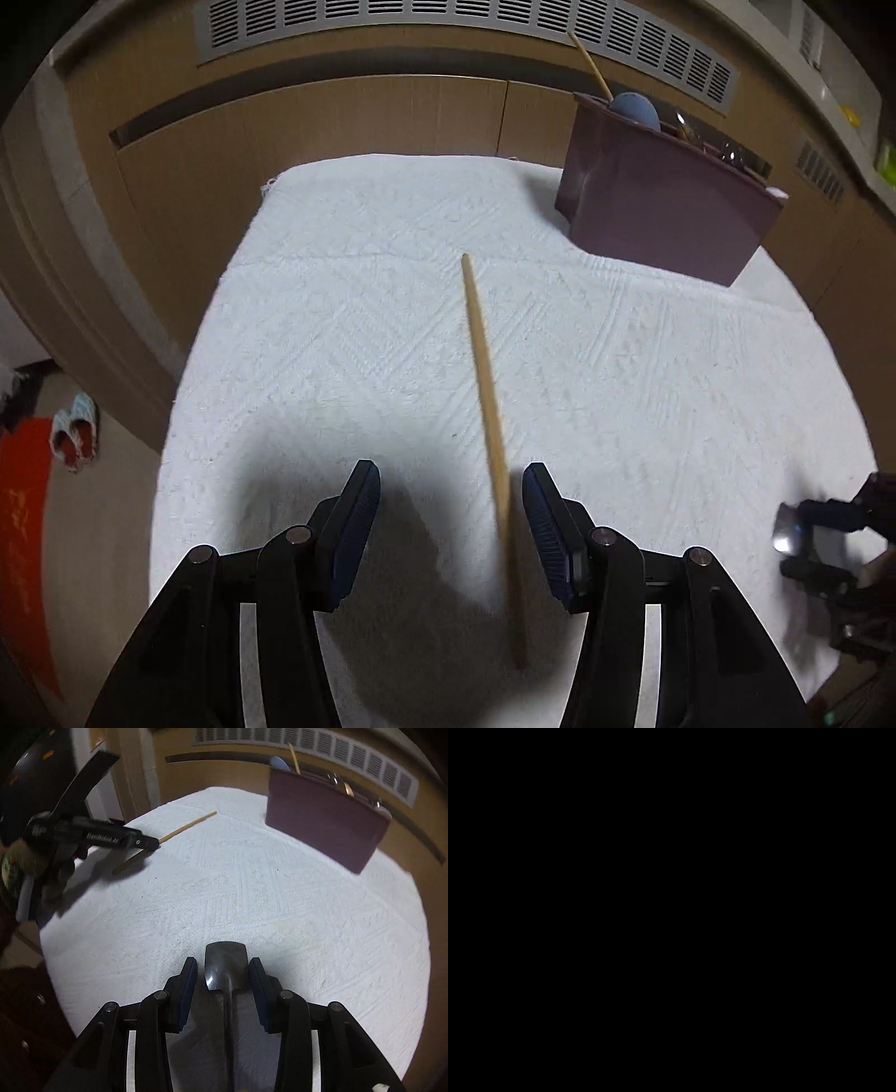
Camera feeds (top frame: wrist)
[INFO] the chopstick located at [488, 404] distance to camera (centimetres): 14.5
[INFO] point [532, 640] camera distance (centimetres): 9.3
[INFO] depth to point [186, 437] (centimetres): 12.1
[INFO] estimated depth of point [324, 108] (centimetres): 23.5
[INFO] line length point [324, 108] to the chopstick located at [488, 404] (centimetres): 31.0
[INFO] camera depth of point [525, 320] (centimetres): 17.4
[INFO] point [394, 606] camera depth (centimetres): 9.8
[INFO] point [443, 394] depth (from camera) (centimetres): 14.6
